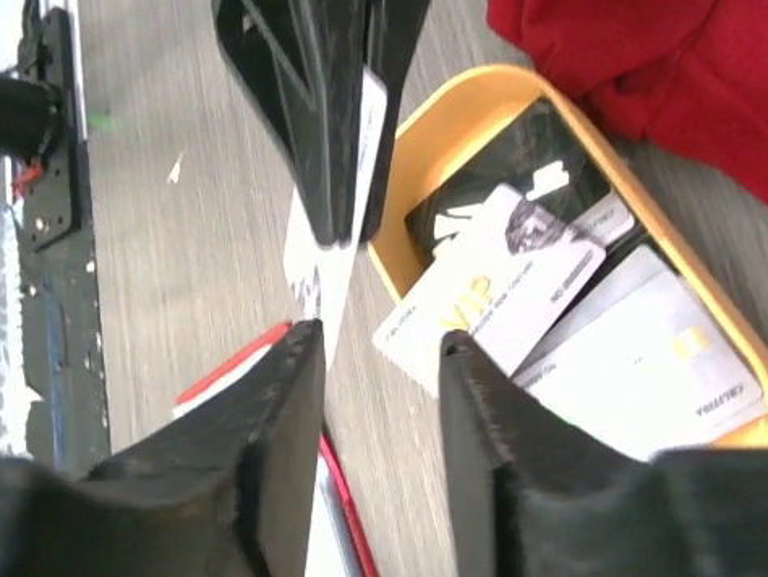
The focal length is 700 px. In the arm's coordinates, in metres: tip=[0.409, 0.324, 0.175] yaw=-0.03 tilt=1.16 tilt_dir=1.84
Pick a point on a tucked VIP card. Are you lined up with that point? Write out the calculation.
Tucked VIP card: at (499, 287)
Spot straight below the gripper: (591, 363)
Error right in the image ≈ -0.030 m
Error up in the image ≈ 0.030 m
Image right, in the arm's axes = (cos(yaw), sin(yaw)) = (cos(-0.03), sin(-0.03)) = (1.000, -0.030)
Image up, in the arm's axes = (-sin(yaw), cos(yaw)) = (0.030, 1.000)
Move = error right * image right + error up * image up = -0.030 * (1.000, -0.030) + 0.030 * (0.030, 1.000) = (-0.029, 0.031) m
Target = tip + move = (0.409, 0.324) + (-0.029, 0.031) = (0.380, 0.355) m
Length of the move = sqrt((-0.029)^2 + 0.031^2) = 0.042 m
Lined up (within 0.02 m)? 0.042 >= 0.02, so no
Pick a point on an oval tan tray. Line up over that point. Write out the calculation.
Oval tan tray: at (490, 93)
Spot straight below the gripper: (591, 363)
Error right in the image ≈ -0.032 m
Error up in the image ≈ 0.112 m
Image right, in the arm's axes = (cos(yaw), sin(yaw)) = (cos(-0.03), sin(-0.03)) = (1.000, -0.030)
Image up, in the arm's axes = (-sin(yaw), cos(yaw)) = (0.030, 1.000)
Move = error right * image right + error up * image up = -0.032 * (1.000, -0.030) + 0.112 * (0.030, 1.000) = (-0.029, 0.113) m
Target = tip + move = (0.409, 0.324) + (-0.029, 0.113) = (0.380, 0.437) m
Length of the move = sqrt((-0.029)^2 + 0.113^2) = 0.117 m
Lined up before moving (within 0.02 m)? 0.117 >= 0.02, so no
